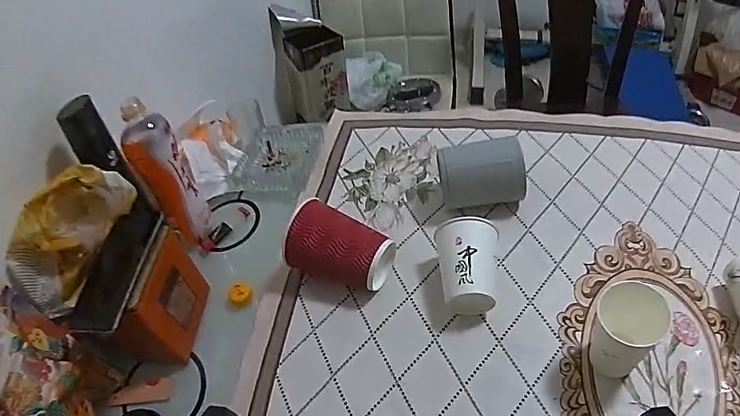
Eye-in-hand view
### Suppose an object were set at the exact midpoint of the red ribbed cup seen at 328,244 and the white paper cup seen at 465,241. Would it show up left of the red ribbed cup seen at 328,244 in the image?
no

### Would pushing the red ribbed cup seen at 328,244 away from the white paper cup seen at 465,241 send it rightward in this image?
no

